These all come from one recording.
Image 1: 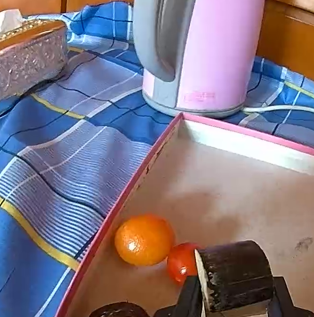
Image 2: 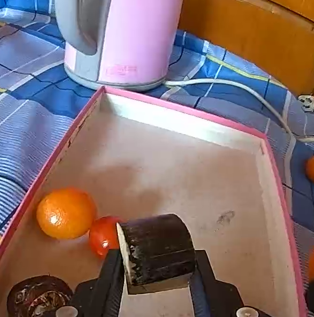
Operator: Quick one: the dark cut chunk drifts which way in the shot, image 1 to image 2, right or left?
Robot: Left
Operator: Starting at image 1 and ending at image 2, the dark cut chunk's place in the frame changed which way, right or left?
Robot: Left
